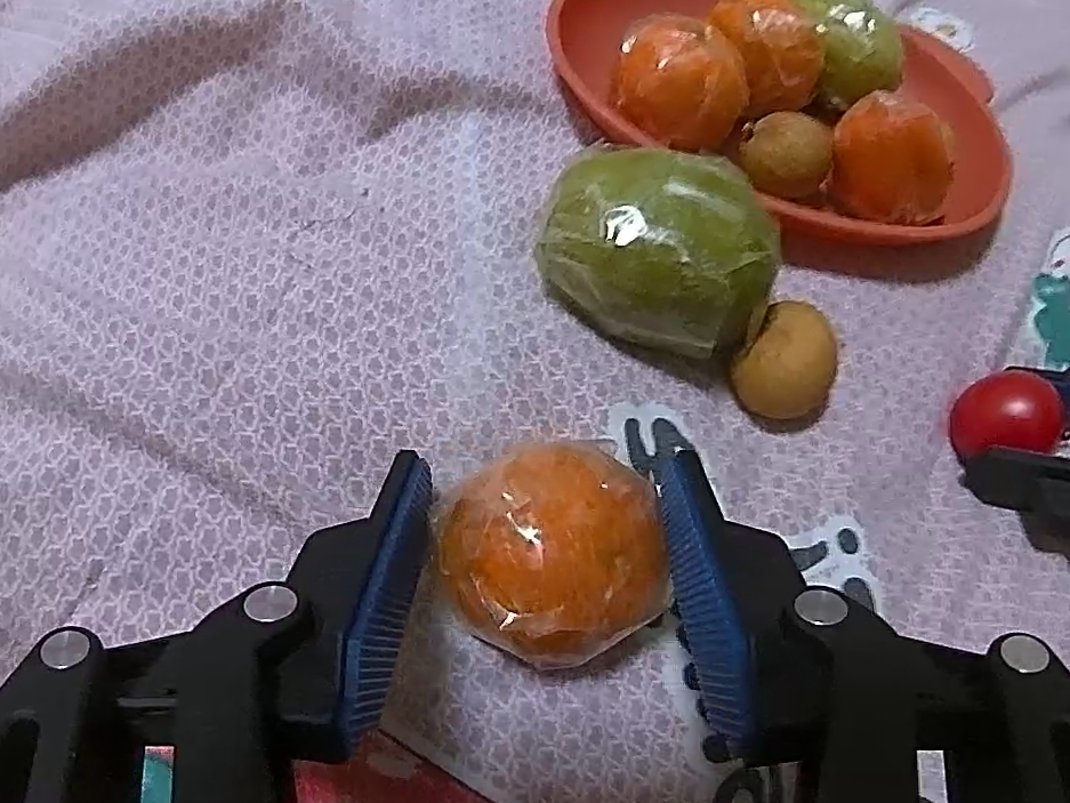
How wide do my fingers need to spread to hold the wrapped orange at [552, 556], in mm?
39 mm

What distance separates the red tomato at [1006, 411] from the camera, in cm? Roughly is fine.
15 cm

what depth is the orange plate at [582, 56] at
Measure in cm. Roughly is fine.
20 cm

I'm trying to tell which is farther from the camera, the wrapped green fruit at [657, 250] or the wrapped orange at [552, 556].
The wrapped green fruit

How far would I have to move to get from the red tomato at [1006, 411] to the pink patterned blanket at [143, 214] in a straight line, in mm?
223 mm

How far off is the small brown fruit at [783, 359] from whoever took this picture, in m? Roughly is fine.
0.15 m

